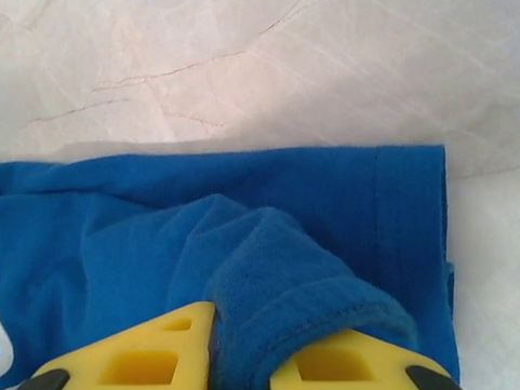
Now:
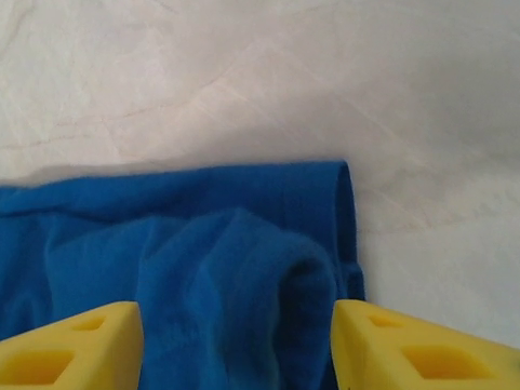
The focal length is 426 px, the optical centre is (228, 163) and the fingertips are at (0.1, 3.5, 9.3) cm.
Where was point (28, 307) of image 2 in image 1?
[57, 294]
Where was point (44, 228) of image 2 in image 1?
[80, 208]
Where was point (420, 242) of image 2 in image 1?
[517, 184]
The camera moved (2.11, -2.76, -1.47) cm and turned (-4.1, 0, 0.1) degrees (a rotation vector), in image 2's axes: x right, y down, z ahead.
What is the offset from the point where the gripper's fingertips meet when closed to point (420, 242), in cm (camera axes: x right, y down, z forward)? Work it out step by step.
In image 1: (517, 184)
Lens distortion: small
Without the rotation = (517, 184) rotated by (4.1, 0, -0.1) degrees = (517, 153)
Disparity in x = 517 − 420 = 97 px
Pixels from centre = 517 − 228 = 289 px
Depth = (focal length × move right − pixels from centre × move ahead) ÷ disparity = (426 × 2.11 − 289 × (-1.47)) ÷ 97 = (898.86 − (-424.83)) ÷ 97 = 1323.69 ÷ 97 = 13.6 cm
Right of the camera = (x − centre x) × depth ÷ focal length = (420 − 228) × 13.6 ÷ 426 = 6.1 cm
Down from the camera = (y − centre y) × depth ÷ focal length = (242 − 163) × 13.6 ÷ 426 = 2.5 cm
Offset = (right, down, depth) − fingertips = (6.1, 2.5, 13.6) − (0.1, 3.5, 9.3) = (6.0, -1.0, 4.3) cm
Between the fingers? no
